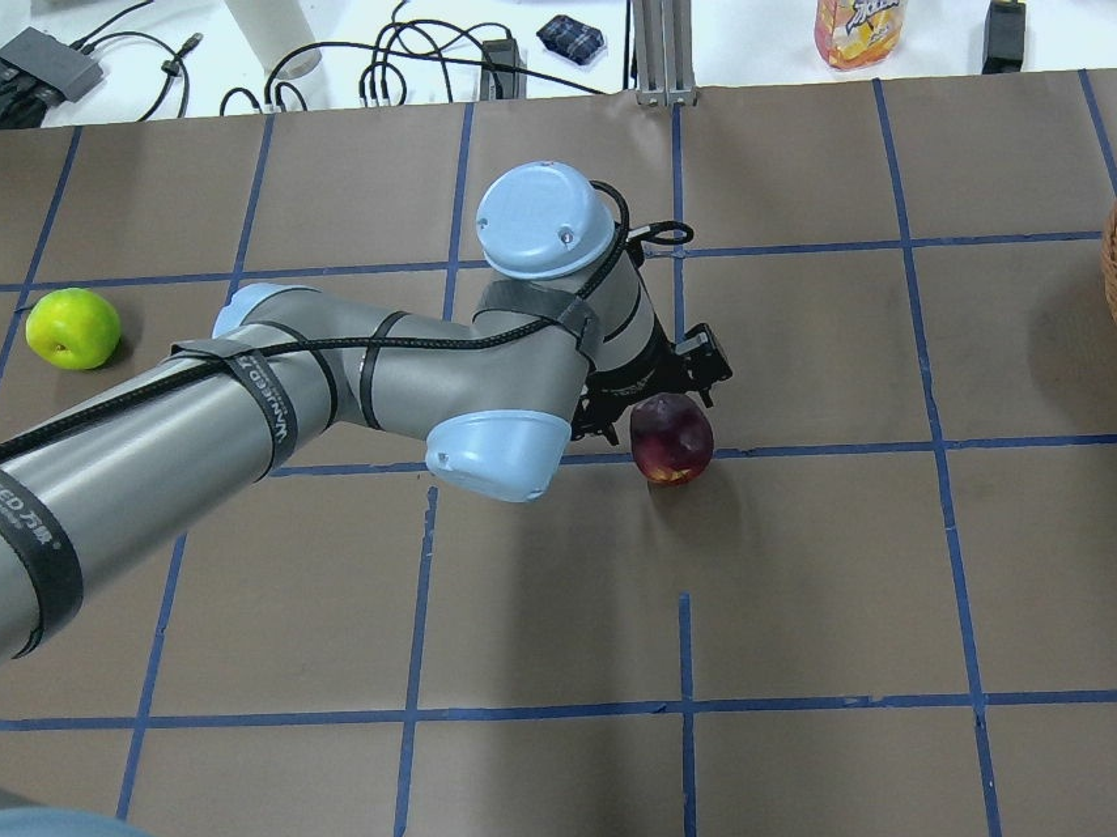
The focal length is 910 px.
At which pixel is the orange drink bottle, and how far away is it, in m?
(848, 35), 1.142 m
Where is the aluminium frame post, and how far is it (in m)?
(663, 55), 1.001 m
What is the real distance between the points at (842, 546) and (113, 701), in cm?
66.9
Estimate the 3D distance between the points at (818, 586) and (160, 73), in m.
1.127
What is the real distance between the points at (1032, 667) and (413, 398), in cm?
56.4
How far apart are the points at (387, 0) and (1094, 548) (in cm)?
116.4
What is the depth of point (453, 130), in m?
1.081
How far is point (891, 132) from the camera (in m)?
1.037
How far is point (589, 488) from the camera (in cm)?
87.3
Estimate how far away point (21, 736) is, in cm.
80.4
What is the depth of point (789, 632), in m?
0.807
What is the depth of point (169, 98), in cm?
122.8
